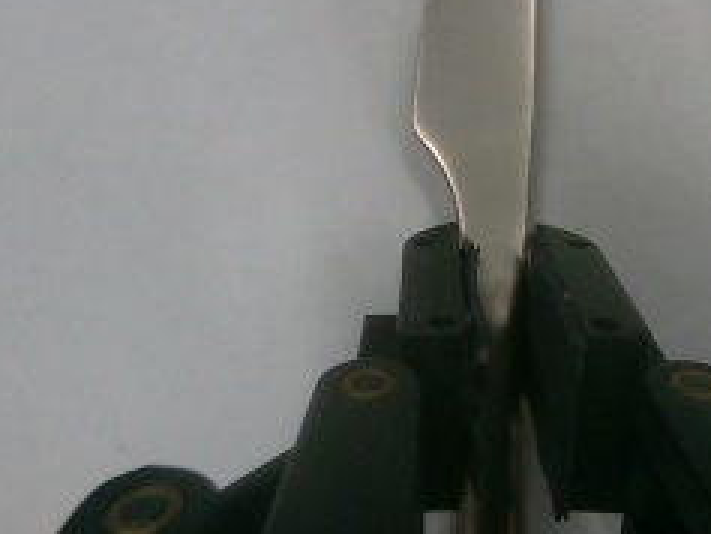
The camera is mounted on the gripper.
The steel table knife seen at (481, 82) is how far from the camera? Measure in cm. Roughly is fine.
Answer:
10
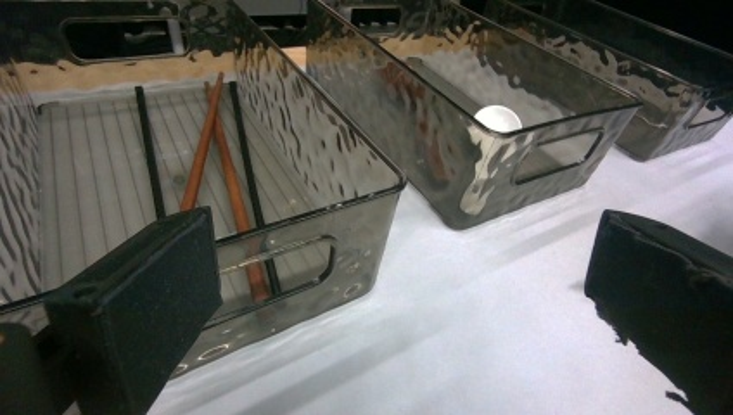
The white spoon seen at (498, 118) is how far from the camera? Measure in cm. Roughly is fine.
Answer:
33
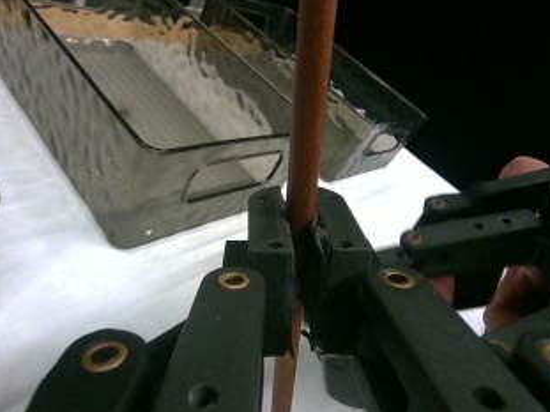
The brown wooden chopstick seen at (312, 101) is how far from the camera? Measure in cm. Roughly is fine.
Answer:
8
